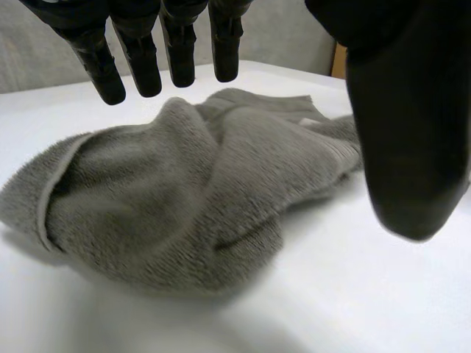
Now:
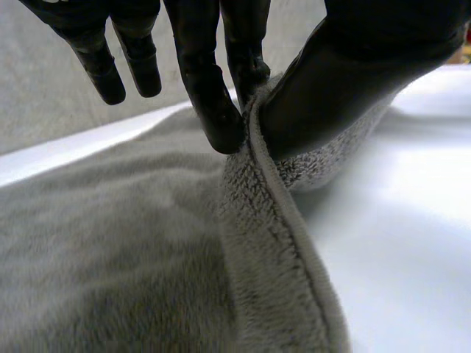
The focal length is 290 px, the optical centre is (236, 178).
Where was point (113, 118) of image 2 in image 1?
[33, 84]
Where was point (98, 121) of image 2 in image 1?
[14, 86]
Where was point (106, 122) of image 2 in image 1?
[24, 88]
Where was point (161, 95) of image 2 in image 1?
hidden
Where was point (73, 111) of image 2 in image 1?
out of view
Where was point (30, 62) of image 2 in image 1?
out of view
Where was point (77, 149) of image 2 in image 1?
out of view
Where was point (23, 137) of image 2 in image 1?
out of view
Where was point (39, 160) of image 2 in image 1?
out of view
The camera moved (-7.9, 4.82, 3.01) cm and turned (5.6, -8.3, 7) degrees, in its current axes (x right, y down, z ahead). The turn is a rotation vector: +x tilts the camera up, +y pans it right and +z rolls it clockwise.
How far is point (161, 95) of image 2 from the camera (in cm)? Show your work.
Match in image 1: hidden, so can't triangulate
Estimated depth ≈ 72.0 cm
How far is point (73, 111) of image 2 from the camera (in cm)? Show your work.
Match in image 1: out of view, so can't triangulate
Estimated depth ≈ 61.1 cm
